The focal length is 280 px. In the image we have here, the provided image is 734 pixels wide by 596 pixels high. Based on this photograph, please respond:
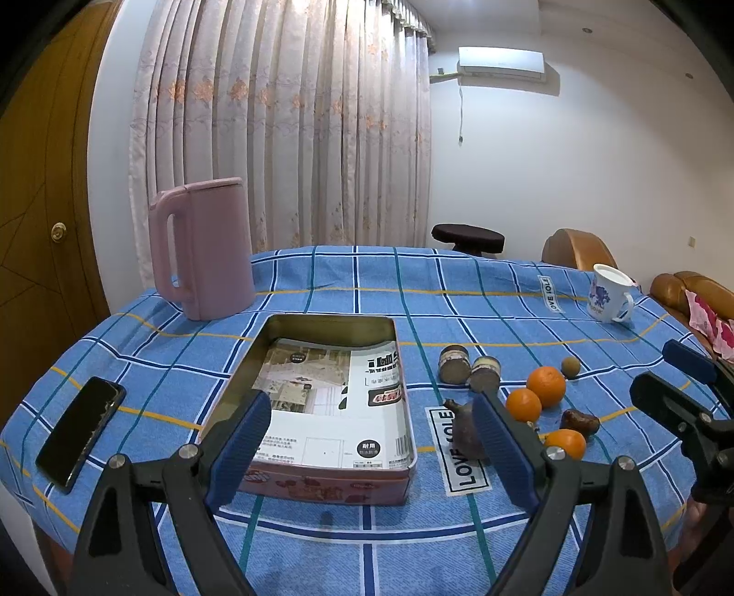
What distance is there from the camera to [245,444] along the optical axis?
8.2 cm

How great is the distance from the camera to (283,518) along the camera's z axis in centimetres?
15.2

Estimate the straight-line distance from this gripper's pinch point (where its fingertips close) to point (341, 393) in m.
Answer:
0.15

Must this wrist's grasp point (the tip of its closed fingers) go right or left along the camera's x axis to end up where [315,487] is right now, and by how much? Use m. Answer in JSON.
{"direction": "left", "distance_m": 0.035}

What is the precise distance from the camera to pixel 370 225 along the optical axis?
1905mm

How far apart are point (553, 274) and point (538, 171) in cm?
220.7

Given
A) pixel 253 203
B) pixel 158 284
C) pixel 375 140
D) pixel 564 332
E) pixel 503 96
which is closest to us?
pixel 158 284

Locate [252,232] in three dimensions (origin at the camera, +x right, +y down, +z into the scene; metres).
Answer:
(-0.518, -0.369, 1.127)

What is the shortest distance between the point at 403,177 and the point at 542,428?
2260mm

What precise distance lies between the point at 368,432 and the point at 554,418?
7.60 inches

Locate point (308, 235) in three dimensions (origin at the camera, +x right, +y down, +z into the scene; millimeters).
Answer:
(-330, -429, 1444)

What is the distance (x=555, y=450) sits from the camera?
0.215 ft

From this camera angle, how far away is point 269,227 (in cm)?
125.4

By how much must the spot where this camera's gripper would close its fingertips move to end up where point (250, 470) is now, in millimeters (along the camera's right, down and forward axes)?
(-77, 66, 21)

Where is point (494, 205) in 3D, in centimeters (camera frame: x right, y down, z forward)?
(117.6, -104.5, 234.1)

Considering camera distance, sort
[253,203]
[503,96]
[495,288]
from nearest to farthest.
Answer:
[495,288] < [253,203] < [503,96]

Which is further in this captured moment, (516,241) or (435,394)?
(516,241)

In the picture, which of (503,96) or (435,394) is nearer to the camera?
(435,394)

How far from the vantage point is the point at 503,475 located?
7.6cm

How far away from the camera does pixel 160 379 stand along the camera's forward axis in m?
0.26

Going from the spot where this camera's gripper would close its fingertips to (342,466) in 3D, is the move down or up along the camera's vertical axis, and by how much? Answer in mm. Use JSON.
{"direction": "down", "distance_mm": 83}

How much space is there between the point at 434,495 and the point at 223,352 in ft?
0.95

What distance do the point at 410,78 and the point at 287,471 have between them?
8.640 ft

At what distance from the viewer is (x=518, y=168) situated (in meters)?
2.07

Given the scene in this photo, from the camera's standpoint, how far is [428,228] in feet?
8.84

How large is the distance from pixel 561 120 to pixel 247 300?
2822mm

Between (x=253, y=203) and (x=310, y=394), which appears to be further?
(x=253, y=203)
